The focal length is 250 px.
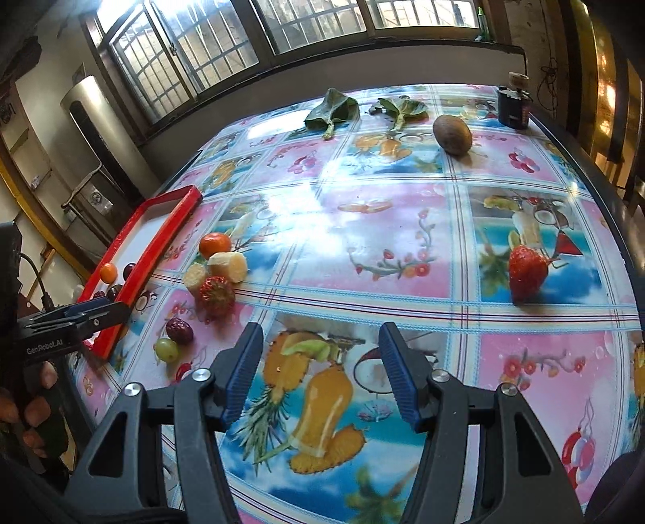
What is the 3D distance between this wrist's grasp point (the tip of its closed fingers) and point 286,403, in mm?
54

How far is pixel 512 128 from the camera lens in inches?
9.69

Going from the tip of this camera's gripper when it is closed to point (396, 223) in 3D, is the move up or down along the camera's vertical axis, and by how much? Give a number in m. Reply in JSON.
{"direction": "up", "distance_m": 0.072}

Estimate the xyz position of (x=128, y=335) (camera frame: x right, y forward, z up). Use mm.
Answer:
(-227, 222, -84)

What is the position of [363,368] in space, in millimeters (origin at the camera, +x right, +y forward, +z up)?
(26, 137, -61)

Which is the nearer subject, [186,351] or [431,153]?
[186,351]

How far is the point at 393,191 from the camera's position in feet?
0.740

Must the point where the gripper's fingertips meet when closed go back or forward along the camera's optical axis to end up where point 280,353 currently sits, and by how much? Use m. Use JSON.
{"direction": "forward", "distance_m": 0.030}

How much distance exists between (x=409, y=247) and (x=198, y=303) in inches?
7.66

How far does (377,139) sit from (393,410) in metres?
0.321

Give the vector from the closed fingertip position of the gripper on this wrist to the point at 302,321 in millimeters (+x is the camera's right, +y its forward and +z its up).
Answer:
(-13, 42, -2)

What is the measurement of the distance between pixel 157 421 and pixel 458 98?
54.2 cm

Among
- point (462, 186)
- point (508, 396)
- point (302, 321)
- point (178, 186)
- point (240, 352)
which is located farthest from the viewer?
point (178, 186)

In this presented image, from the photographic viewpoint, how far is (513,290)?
0.400ft

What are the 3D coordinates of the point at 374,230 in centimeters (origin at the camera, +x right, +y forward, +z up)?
(4.6, 20.2, 2.9)

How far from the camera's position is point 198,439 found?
0.152 feet

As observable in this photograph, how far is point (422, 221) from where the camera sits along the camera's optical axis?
19.2 cm

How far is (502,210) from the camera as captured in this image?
170mm

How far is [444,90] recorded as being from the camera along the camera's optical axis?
0.347 metres

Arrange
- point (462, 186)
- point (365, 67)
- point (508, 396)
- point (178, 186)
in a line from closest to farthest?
1. point (508, 396)
2. point (462, 186)
3. point (178, 186)
4. point (365, 67)

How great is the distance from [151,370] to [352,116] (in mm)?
482

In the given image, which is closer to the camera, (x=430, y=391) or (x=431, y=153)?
(x=430, y=391)

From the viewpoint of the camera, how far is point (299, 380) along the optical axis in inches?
5.65

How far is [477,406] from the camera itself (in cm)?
6.0

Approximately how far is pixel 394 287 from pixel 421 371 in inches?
3.60

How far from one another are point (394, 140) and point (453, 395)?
31.7cm

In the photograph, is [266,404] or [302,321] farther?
[302,321]
